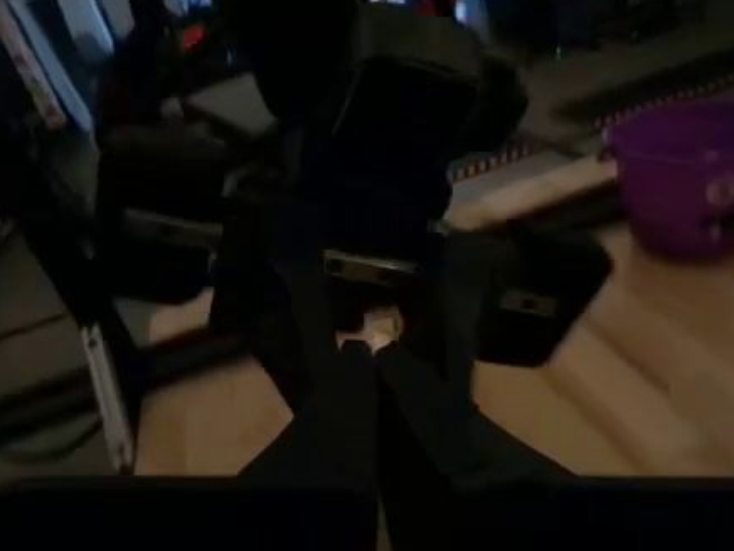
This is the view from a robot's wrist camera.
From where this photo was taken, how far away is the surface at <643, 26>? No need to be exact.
174 in.
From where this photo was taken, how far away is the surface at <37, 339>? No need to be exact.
101 in.
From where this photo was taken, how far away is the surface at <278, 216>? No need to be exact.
7 in.
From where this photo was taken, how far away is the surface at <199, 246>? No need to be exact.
8 in.
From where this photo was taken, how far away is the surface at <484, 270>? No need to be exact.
8 in.
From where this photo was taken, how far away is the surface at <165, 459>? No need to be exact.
21 in.
